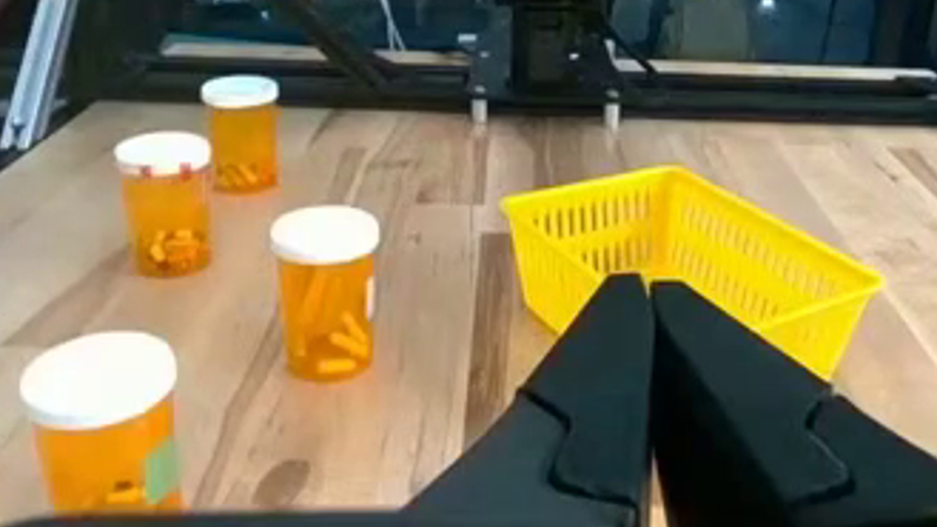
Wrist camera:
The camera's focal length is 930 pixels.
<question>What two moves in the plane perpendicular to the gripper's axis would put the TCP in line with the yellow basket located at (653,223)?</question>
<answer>right 3.3 cm, down 15.9 cm</answer>
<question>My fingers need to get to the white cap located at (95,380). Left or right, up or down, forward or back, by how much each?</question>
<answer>left 16.3 cm, down 11.6 cm, forward 15.2 cm</answer>
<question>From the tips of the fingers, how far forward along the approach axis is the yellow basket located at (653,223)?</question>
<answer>~36.2 cm</answer>
